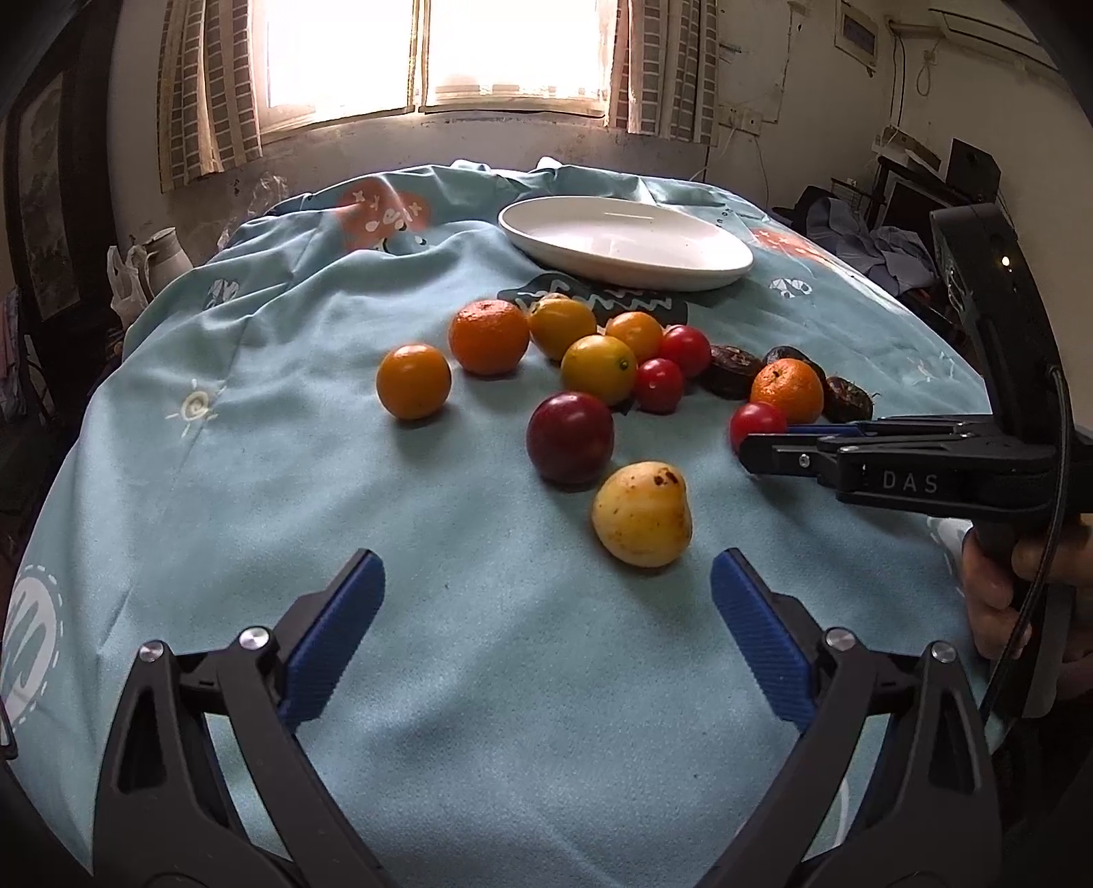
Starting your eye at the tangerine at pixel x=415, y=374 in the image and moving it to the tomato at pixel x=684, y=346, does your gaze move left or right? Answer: Right.
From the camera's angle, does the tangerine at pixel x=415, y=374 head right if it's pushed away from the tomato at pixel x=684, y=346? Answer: No.
